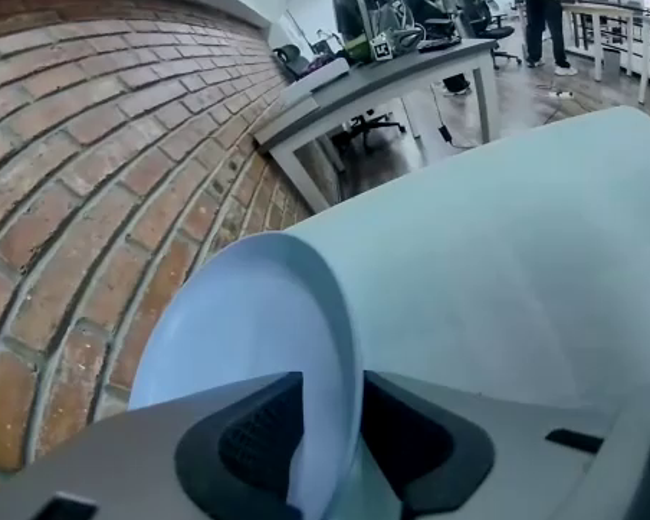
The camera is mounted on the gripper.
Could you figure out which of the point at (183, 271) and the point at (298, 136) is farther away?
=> point at (298, 136)
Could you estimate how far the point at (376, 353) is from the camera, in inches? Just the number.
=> 4.7
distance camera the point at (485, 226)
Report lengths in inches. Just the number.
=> 5.0
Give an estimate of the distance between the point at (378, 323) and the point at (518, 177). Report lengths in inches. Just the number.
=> 6.2
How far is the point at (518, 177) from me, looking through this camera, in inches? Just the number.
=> 5.2
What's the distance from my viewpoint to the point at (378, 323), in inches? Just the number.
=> 5.2
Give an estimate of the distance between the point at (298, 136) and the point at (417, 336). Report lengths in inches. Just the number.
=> 28.5
